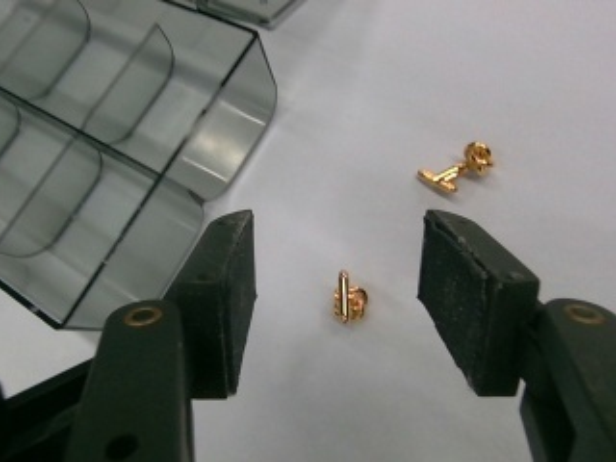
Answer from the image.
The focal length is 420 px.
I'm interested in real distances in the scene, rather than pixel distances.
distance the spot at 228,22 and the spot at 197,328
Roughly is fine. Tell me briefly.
Just about 124 millimetres.
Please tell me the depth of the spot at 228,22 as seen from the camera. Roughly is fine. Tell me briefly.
Somewhere near 153 millimetres.
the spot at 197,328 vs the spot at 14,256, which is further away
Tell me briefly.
The spot at 14,256, by depth.
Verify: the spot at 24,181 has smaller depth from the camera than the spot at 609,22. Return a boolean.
false
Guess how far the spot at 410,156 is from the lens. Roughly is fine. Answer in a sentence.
The depth is 175 millimetres.
